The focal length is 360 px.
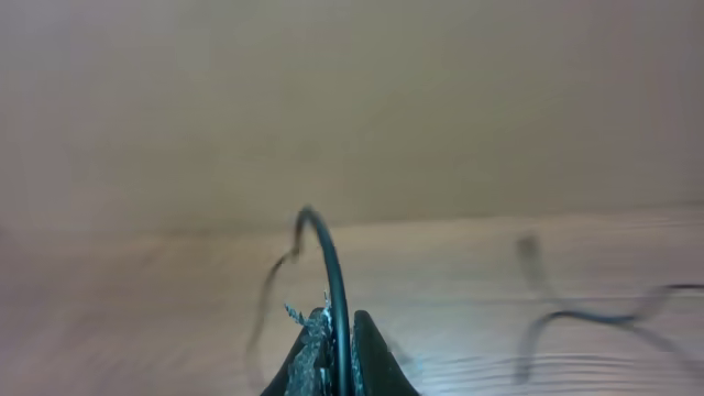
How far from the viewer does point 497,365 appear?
0.500 meters

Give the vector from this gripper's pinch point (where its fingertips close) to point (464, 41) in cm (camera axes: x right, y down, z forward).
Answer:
(14.2, -22.5, 34.2)

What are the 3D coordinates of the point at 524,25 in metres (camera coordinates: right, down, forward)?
(0.207, -0.201, 0.419)

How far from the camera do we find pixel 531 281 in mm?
572

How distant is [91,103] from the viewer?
1.725 feet

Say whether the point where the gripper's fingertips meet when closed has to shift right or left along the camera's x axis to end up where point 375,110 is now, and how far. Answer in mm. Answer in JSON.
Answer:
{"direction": "right", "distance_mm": 39}

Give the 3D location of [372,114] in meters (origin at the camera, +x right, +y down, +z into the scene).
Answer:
(0.034, -0.118, 0.521)

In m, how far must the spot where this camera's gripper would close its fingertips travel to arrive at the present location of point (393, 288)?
0.530

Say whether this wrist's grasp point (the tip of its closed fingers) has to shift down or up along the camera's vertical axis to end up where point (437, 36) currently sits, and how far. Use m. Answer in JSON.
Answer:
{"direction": "up", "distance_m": 0.229}

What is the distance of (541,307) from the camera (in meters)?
0.543

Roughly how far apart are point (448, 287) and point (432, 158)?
21.4 cm

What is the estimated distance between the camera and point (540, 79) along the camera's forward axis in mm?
470

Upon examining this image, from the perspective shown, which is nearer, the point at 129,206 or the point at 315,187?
the point at 315,187

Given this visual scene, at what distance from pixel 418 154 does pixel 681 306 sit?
1.425 ft

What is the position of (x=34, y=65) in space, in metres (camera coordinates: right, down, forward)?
(-0.430, -0.179, 0.485)

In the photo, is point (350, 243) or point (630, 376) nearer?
point (630, 376)

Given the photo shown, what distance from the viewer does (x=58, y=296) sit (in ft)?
2.356

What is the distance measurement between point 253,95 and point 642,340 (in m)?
0.640

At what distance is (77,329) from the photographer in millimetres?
658

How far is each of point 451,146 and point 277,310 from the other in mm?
398

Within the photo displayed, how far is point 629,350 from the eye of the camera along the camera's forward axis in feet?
1.587

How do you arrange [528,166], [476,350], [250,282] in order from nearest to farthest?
[476,350], [528,166], [250,282]

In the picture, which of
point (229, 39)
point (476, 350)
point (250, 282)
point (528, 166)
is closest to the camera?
point (229, 39)

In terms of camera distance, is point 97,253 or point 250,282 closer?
point 250,282

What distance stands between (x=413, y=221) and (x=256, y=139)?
1.076ft

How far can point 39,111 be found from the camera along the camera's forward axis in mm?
540

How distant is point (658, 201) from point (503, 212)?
0.867 feet
